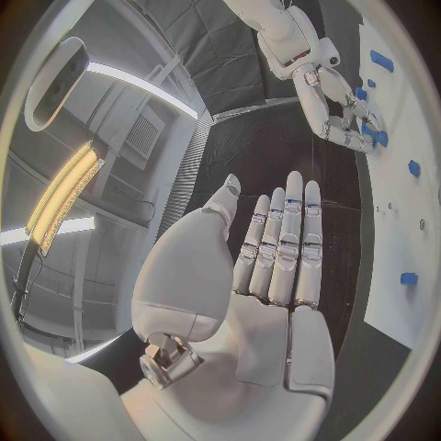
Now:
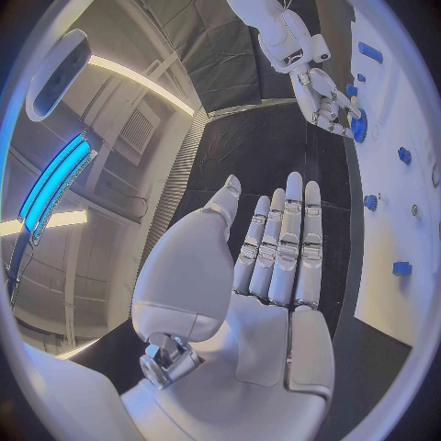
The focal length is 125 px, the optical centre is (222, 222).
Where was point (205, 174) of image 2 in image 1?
[211, 177]
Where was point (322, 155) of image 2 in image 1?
[329, 155]
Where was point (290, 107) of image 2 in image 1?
[295, 107]
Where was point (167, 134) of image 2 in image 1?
[172, 138]
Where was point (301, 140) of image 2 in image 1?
[307, 139]
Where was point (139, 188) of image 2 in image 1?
[145, 193]
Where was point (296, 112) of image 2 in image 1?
[300, 112]
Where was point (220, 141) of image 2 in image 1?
[225, 143]
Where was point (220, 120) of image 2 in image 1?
[226, 122]
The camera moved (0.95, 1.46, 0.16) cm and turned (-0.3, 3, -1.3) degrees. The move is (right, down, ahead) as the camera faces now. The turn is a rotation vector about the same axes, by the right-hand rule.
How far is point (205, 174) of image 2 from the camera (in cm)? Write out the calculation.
Same point in image 1: (211, 177)
Lens distortion: too large to triangulate
Estimated depth ~ 112.9 cm
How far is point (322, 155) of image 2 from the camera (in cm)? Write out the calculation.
Same point in image 1: (329, 155)
Lens distortion: too large to triangulate
Estimated depth ~ 61.2 cm
